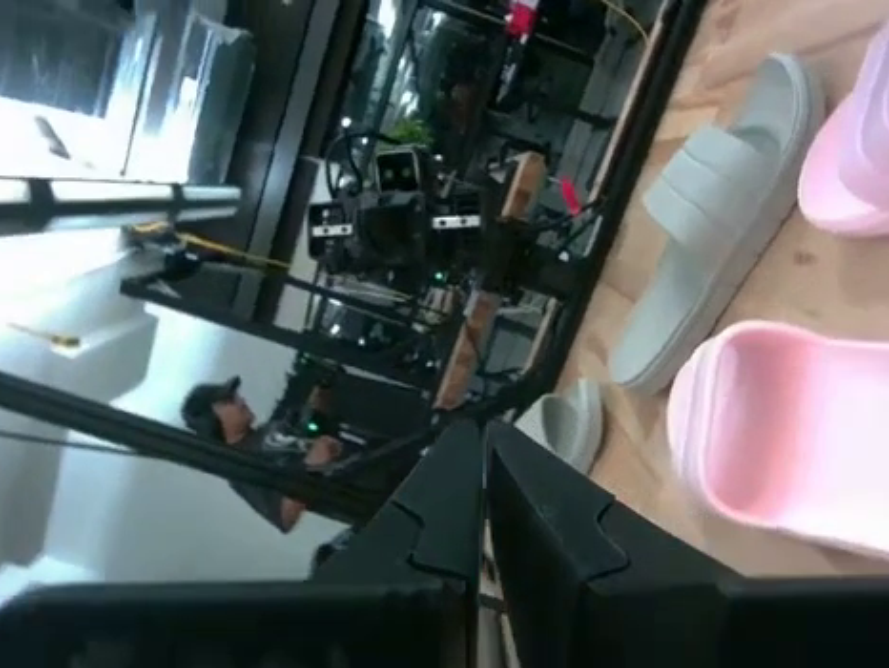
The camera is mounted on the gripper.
Q1. If pixel rows were numbered from the bottom of the photo upward, which of the grey slide @ (x=722, y=193) or the pink slide @ (x=857, y=445) would sit on a lower-numbered row?
A1. The pink slide

Q2. Which side of the photo, top or bottom, should a crop start from so that the grey slide @ (x=722, y=193) disappears before the pink slide @ (x=857, y=445)?
A2. Top

Q3. To shove the pink slide @ (x=857, y=445) toward the middle of the image, which side of it do you press on, left or right?
A3. Right

